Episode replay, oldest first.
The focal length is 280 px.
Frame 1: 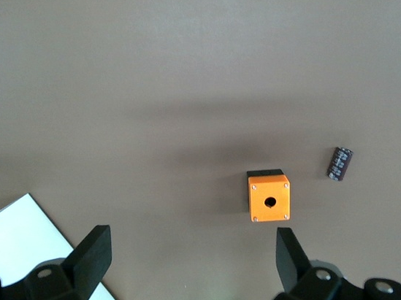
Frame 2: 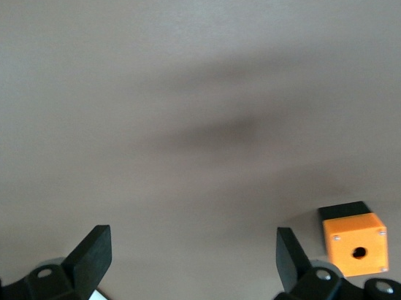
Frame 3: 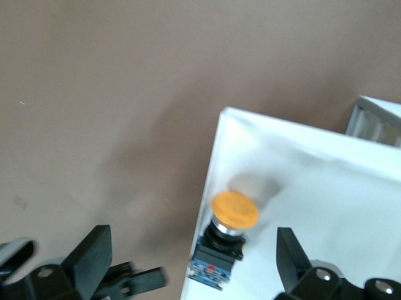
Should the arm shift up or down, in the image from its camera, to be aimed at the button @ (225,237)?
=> Down
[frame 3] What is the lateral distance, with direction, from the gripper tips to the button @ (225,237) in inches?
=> Right 0.8 inches
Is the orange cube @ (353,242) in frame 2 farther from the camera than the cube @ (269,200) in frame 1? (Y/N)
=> N
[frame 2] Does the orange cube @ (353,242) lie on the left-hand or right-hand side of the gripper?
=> Right
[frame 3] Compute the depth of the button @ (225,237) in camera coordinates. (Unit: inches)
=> Roughly 9.4 inches
